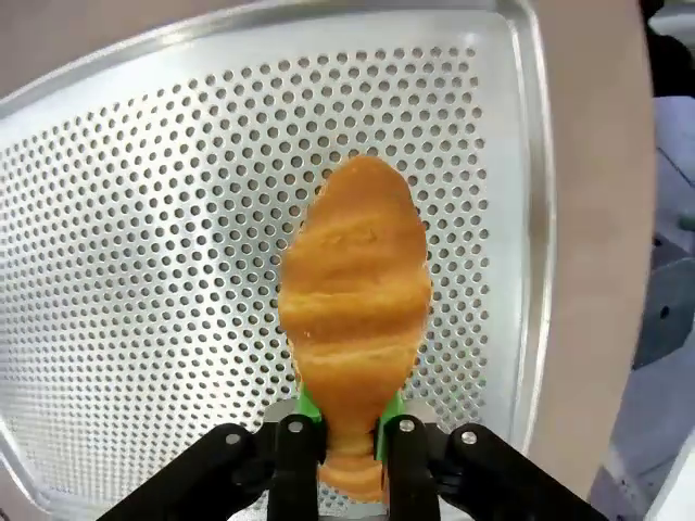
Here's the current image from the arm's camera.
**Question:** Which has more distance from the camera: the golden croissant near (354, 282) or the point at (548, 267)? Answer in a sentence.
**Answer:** From the camera's viewpoint, the farther of the point at (548, 267) and the golden croissant near (354, 282) is the point at (548, 267).

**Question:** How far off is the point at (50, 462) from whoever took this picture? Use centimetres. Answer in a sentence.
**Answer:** From the lens, the point at (50, 462) is about 21.6 centimetres away.

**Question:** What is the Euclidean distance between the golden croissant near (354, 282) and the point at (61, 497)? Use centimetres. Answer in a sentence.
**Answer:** The actual distance between the golden croissant near (354, 282) and the point at (61, 497) is close to 33.1 centimetres.

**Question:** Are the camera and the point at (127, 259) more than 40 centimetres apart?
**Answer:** No.

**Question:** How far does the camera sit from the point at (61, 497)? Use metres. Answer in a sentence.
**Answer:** From the viewpoint of this photo, the point at (61, 497) is 0.227 metres away.

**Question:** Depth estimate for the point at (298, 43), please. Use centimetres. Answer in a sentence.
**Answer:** Relative to the camera, the point at (298, 43) sits at a depth of 14.7 centimetres.

